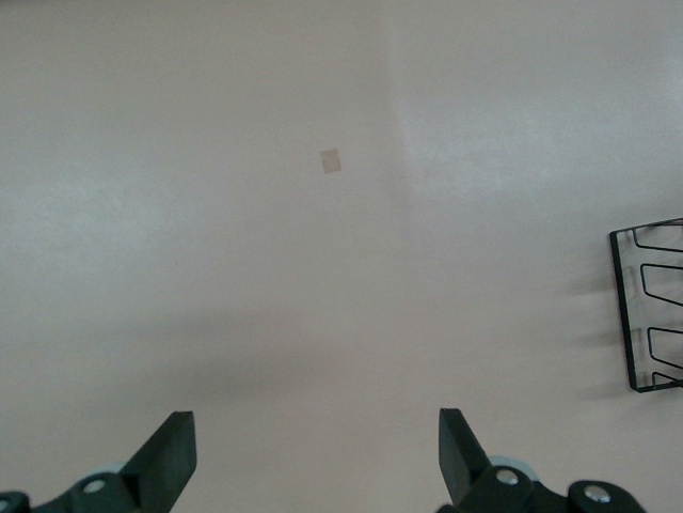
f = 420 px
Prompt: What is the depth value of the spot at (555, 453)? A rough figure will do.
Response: 58 cm

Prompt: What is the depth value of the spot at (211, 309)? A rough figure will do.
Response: 57 cm

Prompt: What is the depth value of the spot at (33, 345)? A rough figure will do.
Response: 58 cm

